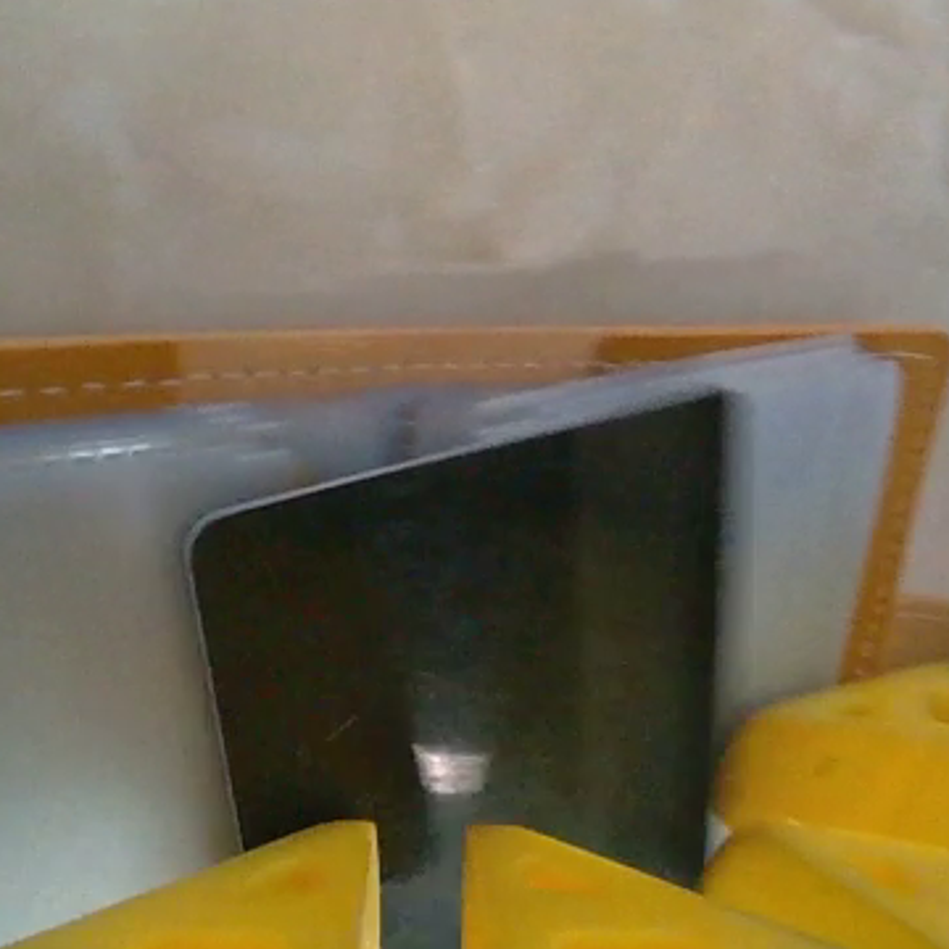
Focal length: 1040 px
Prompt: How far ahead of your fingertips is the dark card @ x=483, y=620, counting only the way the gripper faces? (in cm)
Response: 1.2

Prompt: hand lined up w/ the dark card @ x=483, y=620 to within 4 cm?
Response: yes

